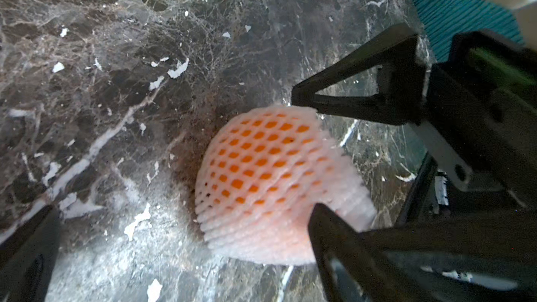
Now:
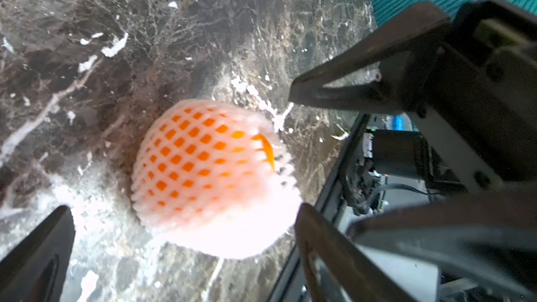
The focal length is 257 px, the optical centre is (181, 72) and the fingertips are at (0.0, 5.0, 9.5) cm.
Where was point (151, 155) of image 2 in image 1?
[214, 164]
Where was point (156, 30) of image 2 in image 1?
[212, 57]
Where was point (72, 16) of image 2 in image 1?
[145, 42]
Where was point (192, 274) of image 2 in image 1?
out of view
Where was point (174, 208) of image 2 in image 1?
[242, 212]
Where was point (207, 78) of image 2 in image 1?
[259, 103]
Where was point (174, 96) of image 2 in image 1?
[229, 117]
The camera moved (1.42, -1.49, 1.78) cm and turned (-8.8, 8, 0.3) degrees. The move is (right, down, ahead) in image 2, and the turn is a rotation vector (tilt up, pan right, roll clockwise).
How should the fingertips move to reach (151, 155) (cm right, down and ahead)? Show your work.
In image 1: (214, 164)
Lens distortion: small
Corrected for the turn = (214, 164) rotated by (8.8, -8, -0.3) degrees = (178, 121)
Shift in y = 121 − 155 = -34 px
Pixels from centre = 121 − 72 = 49 px
Depth = (focal length × move down − pixels from centre × move ahead) / shift = (257 × (-1.49) − 49 × 1.78) / (-34) = (-382.93 − 87.22) / (-34) = -470.15 / (-34) = 13.8 cm
Right of the camera ≈ -1.6 cm
Down from the camera ≈ 4.2 cm
Offset = (right, down, depth) − fingertips = (-1.6, 4.2, 13.8) − (0.0, 5.0, 9.5) = (-1.6, -0.8, 4.3) cm
Would the fingertips close on that exact spot? no
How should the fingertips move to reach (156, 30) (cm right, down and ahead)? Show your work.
In image 1: (212, 57)
Lens distortion: small
Corrected for the turn = (212, 57) rotated by (8.8, -8, -0.3) degrees = (176, 17)
Shift in x = 176 − 156 = 20 px
Pixels from centre = 176 − 181 = -5 px
Depth = (focal length × move right − pixels from centre × move ahead) / shift = (257 × 1.42 − (-5) × 1.78) / 20 = (364.94 − (-8.9)) / 20 = 373.84 / 20 = 18.7 cm
Right of the camera ≈ -1.9 cm
Down from the camera ≈ -2.9 cm
Offset = (right, down, depth) − fingertips = (-1.9, -2.9, 18.7) − (0.0, 5.0, 9.5) = (-1.9, -7.9, 9.2) cm
Would the fingertips close on that exact spot? no
